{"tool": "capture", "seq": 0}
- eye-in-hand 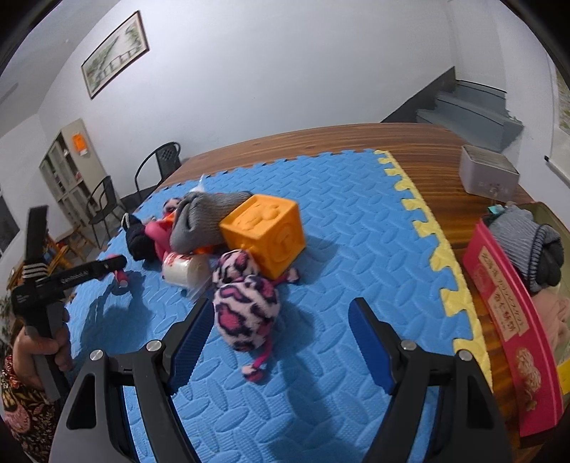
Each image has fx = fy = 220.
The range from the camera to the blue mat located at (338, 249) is 210 millimetres.
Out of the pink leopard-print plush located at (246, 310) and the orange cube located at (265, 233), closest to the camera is the pink leopard-print plush.
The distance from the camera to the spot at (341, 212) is 253 millimetres.
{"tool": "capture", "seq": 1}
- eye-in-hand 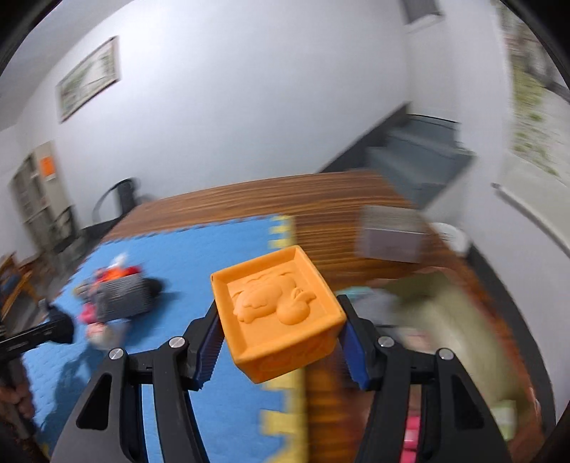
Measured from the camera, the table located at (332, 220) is 460 millimetres away.
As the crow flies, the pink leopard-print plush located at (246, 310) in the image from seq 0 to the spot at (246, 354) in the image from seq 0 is 48 millimetres.
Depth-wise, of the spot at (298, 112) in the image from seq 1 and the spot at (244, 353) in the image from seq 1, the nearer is the spot at (244, 353) in the image from seq 1.
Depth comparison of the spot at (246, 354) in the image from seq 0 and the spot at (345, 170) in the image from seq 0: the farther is the spot at (345, 170) in the image from seq 0.
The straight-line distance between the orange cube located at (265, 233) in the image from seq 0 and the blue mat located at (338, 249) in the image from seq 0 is 81 millimetres.
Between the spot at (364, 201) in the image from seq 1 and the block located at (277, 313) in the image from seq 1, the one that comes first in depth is the block located at (277, 313) in the image from seq 1.
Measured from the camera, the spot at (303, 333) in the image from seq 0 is 155 millimetres away.
